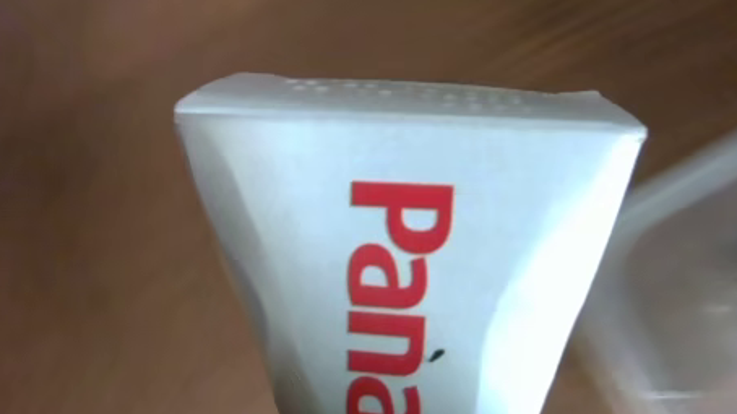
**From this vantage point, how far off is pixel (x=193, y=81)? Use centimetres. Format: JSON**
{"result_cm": 30.8}

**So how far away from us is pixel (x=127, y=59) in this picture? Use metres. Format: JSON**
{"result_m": 0.314}

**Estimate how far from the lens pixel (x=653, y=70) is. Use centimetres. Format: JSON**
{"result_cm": 27.2}

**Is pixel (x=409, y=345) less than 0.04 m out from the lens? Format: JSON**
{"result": false}

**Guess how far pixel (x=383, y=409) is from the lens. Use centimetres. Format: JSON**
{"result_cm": 6.4}

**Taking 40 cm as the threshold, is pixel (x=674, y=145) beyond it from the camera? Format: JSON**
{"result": false}

